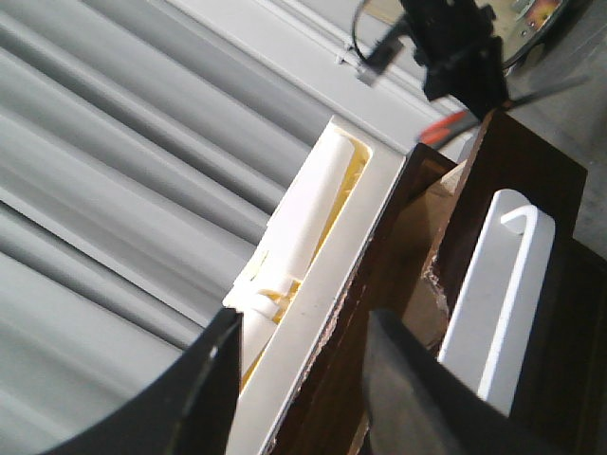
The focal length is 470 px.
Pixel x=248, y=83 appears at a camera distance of 1.103 m.
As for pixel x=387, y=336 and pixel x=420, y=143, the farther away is pixel x=420, y=143.
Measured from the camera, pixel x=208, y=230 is 0.876 m away.
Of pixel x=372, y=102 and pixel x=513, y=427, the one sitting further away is pixel x=372, y=102.
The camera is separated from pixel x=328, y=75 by 1.191 m.
